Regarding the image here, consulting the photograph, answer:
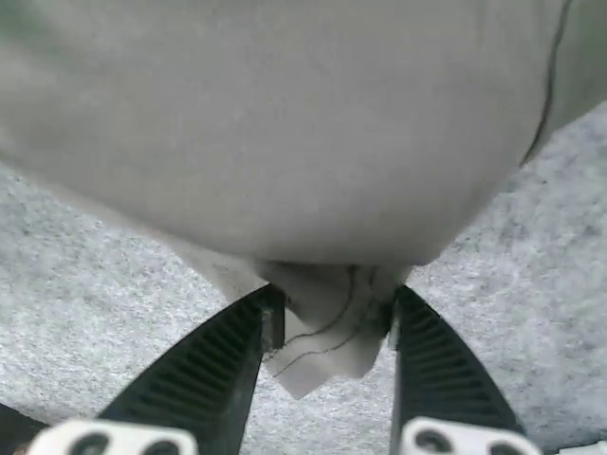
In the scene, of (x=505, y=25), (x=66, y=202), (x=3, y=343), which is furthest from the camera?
(x=3, y=343)

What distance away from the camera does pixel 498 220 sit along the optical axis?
0.135 metres

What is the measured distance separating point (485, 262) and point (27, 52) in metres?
0.150

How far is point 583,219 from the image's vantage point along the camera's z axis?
0.132m

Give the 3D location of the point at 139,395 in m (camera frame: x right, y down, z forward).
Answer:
(-0.034, 0.033, 0.084)

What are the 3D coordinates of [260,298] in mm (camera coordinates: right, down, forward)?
(-15, 20, 123)

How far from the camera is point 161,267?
6.41 inches

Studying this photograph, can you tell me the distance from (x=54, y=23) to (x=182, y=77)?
3.4cm

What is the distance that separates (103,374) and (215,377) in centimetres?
15.1

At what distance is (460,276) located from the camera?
0.151 m

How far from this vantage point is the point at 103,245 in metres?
0.159

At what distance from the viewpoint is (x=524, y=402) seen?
0.630ft

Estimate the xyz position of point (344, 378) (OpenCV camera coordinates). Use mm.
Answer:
(15, 69, 195)

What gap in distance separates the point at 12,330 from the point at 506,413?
21.0 cm

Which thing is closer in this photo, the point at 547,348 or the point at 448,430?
the point at 448,430

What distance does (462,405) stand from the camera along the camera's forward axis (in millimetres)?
84

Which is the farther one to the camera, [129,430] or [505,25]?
[505,25]

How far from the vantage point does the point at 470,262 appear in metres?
0.146

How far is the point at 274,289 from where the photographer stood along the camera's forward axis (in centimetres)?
13.1

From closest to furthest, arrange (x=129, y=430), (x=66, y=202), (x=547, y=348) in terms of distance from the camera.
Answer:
(x=129, y=430), (x=66, y=202), (x=547, y=348)

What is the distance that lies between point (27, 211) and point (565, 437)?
253 millimetres

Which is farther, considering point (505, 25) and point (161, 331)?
point (161, 331)
